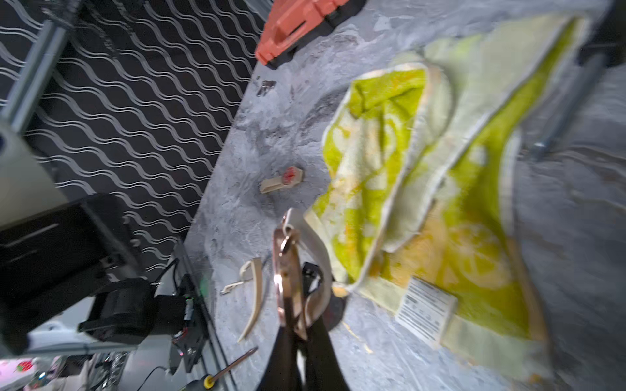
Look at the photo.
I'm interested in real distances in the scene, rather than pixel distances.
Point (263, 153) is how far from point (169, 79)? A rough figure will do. About 40 centimeters apart.
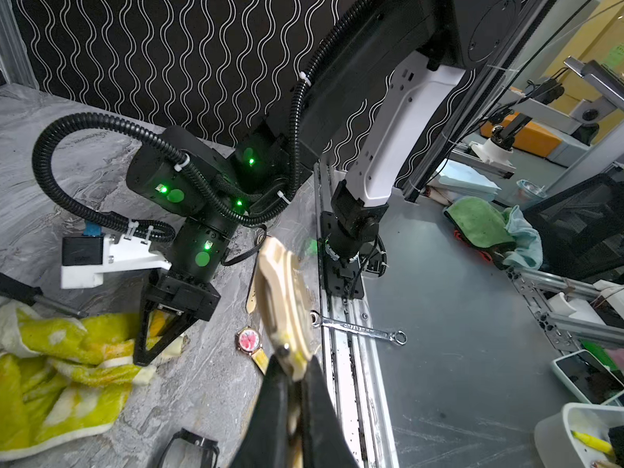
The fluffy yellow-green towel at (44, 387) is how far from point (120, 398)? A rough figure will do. About 7 centimeters apart.
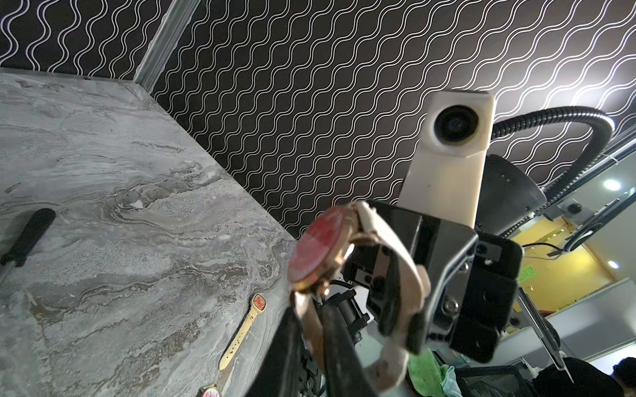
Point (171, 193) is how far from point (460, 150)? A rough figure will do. About 55 centimeters apart.
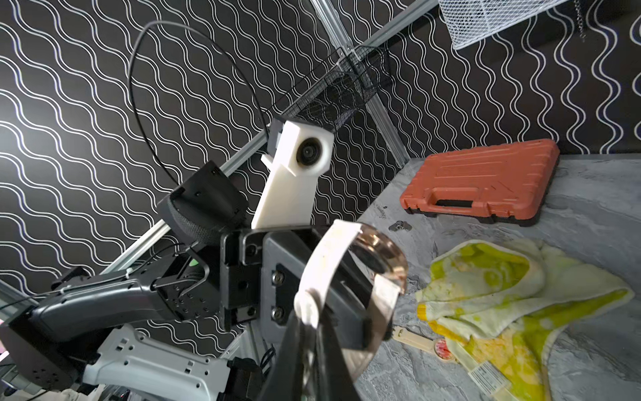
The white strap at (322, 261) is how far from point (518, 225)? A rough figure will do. About 52 centimeters apart.
